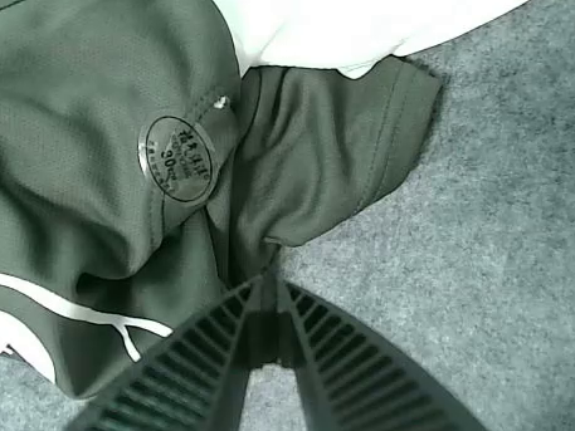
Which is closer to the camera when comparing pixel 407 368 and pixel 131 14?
pixel 407 368

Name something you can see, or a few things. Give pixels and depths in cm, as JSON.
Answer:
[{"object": "olive shirt", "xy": [33, 122], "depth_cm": 19.7}, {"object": "round black sticker", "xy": [179, 155], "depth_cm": 20.1}]

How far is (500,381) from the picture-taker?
0.755 ft

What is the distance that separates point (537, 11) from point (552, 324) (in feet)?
0.406

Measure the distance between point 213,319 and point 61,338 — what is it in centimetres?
10.3

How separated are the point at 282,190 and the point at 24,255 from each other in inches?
3.80

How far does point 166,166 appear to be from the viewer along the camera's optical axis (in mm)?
201

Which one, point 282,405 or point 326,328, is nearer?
point 326,328

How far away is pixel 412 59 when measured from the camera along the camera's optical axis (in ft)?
0.761

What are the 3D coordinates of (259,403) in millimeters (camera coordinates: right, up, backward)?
(-12, -85, -261)

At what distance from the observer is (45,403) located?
0.965ft

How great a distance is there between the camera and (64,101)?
0.197m

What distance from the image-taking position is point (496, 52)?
0.223 metres

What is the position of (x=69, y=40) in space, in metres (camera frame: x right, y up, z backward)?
(-0.075, 0.060, -0.197)

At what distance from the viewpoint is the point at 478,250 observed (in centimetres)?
23.0

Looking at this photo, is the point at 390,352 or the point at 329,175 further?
the point at 329,175

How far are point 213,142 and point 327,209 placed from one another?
0.180 feet

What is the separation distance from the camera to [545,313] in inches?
8.82
